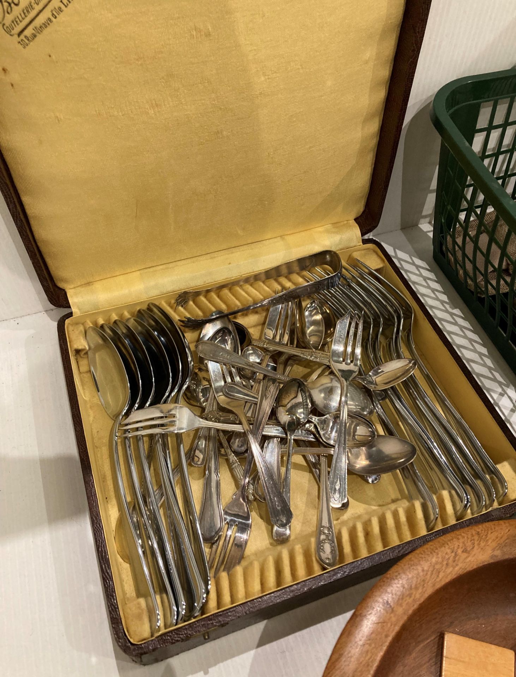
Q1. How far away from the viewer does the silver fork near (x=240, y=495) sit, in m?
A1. 0.383

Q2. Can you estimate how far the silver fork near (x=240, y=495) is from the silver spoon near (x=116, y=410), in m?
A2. 0.094

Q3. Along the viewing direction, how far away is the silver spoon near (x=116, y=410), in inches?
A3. 16.0

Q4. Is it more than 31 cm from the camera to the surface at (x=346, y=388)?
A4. Yes

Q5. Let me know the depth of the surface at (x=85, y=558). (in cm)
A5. 39.1

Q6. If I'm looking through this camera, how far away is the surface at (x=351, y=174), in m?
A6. 0.451

